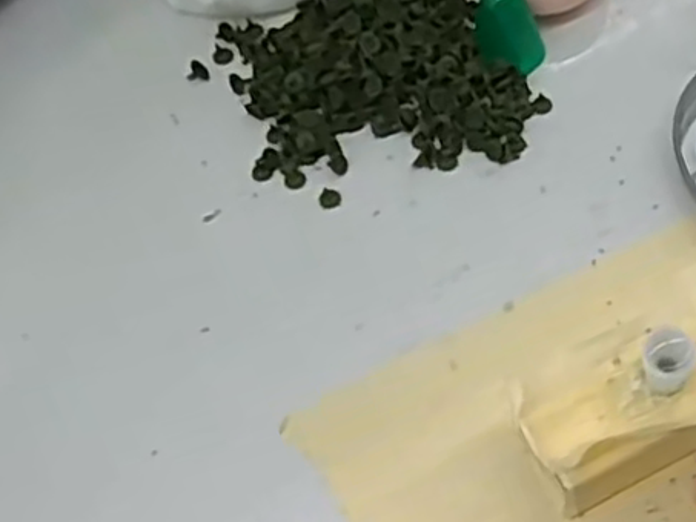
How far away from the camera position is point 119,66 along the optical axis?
0.367 metres

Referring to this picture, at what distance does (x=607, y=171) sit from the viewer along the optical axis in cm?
29.7

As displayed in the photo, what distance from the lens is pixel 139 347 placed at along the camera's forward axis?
12.15 inches

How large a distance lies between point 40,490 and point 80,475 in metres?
0.012

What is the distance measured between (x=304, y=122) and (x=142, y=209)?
0.202 ft

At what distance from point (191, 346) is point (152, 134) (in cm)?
8.5

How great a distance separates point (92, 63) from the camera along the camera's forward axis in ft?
1.220

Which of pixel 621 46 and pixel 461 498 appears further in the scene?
pixel 621 46

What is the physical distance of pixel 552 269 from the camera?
28.5cm

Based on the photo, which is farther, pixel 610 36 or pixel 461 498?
pixel 610 36

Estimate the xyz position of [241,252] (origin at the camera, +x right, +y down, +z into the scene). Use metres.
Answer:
(-0.031, -0.001, 0.318)

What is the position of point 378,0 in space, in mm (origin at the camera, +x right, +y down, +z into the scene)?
(15, -90, 336)

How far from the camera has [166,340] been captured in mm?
308

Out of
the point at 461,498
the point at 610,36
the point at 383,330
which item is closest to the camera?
the point at 461,498

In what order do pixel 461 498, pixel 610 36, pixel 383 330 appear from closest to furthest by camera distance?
1. pixel 461 498
2. pixel 383 330
3. pixel 610 36

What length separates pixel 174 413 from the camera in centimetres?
29.5

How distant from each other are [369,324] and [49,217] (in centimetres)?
11.8

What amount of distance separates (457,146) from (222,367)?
0.106 meters

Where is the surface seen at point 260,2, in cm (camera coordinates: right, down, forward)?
(-2.5, -9.0, 35.3)

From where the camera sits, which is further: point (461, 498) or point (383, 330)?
point (383, 330)

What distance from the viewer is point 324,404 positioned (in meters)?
0.280

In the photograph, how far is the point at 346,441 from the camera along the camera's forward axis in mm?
273

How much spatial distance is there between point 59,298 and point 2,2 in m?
0.139
